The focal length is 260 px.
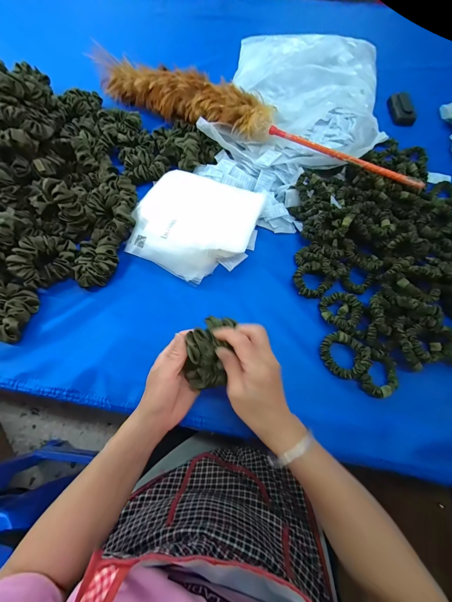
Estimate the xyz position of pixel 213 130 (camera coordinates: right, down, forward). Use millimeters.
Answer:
(-26, -359, 540)

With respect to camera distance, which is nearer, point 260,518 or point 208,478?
point 260,518

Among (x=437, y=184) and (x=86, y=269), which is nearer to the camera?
(x=86, y=269)

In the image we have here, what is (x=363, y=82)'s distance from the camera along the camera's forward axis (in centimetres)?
64.5

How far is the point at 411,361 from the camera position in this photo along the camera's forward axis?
37.0cm

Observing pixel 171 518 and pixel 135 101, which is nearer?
pixel 171 518

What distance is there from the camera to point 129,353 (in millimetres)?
403

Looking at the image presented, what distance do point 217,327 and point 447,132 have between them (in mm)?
797

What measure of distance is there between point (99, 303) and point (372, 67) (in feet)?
3.04

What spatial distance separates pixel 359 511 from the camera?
26.3 centimetres

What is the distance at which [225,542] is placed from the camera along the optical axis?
32.0 cm

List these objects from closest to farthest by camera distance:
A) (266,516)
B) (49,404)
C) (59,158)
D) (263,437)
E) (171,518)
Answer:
(263,437) → (171,518) → (266,516) → (59,158) → (49,404)

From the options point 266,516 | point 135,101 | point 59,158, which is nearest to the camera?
point 266,516

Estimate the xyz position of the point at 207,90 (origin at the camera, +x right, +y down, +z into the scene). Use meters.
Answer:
(-0.041, -0.454, 0.552)

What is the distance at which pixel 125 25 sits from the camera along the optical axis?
1177 mm

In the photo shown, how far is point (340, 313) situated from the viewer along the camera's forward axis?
16.33 inches

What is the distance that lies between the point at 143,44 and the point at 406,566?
1.86 meters

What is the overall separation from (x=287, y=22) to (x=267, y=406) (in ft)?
4.91

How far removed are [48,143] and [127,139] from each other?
15.9cm

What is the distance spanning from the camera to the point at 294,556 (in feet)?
1.16

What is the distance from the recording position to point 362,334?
15.71 inches

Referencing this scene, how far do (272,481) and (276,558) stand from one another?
11.1cm

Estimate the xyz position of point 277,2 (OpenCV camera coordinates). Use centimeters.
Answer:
(21.0, -121.9, 104.4)
